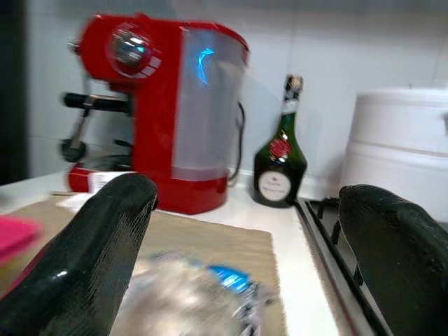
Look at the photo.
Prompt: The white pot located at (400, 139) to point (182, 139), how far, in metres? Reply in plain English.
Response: The distance from the white pot located at (400, 139) to point (182, 139) is 0.291 metres.

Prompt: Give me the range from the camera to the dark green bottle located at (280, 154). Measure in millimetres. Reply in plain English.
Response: The distance from the camera to the dark green bottle located at (280, 154) is 517 millimetres.

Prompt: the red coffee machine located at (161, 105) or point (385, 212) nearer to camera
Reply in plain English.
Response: Weighing the red coffee machine located at (161, 105) against point (385, 212) for camera distance, the nearer is point (385, 212).

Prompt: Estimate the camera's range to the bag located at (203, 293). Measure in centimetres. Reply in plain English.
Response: The distance from the camera to the bag located at (203, 293) is 18.1 centimetres.

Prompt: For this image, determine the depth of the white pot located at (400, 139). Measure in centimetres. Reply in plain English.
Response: Along the camera's viewing axis, the white pot located at (400, 139) is 34.9 centimetres out.

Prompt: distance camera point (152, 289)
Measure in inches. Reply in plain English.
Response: The distance between the lens and point (152, 289) is 6.8 inches.

